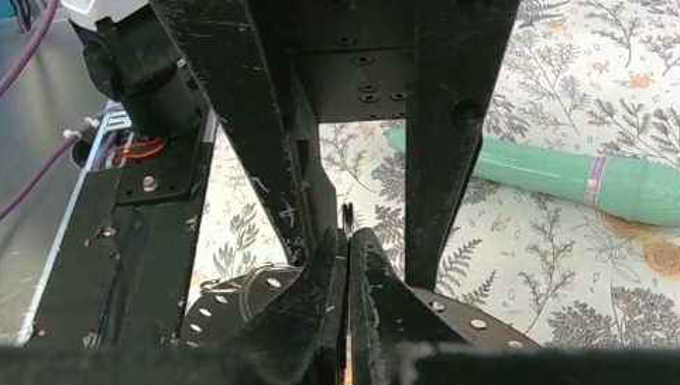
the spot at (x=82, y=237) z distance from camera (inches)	20.8
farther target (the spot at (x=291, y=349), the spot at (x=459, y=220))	spot at (x=459, y=220)
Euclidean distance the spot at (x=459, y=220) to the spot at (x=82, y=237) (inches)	12.5
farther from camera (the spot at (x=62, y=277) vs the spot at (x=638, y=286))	spot at (x=62, y=277)
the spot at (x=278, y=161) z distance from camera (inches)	6.2
